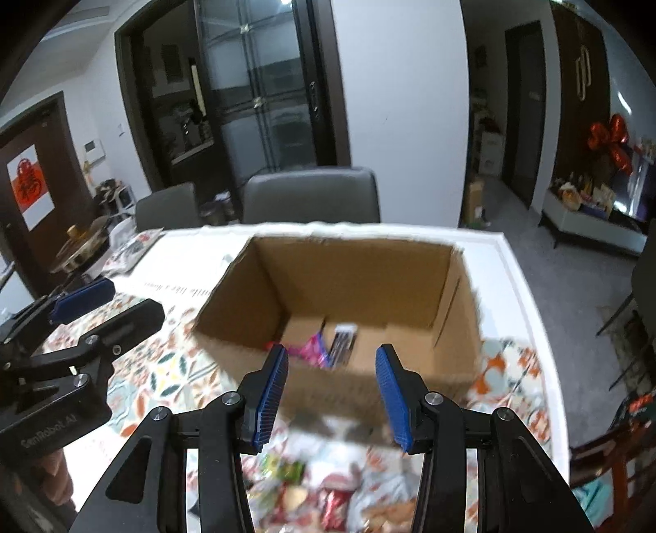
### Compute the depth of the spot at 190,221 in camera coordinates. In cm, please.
77.3

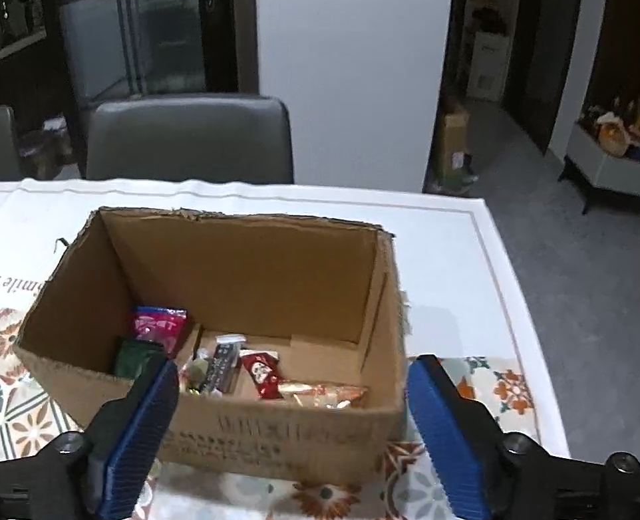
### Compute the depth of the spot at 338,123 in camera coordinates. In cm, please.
131.7

